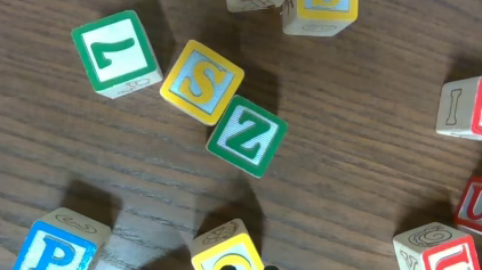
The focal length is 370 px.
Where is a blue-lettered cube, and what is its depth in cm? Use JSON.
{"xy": [66, 239], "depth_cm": 16.6}
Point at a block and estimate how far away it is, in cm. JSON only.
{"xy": [320, 3], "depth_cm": 17.5}
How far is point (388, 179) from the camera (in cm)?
21.6
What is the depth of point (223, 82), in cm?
17.2
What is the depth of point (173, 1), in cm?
19.6
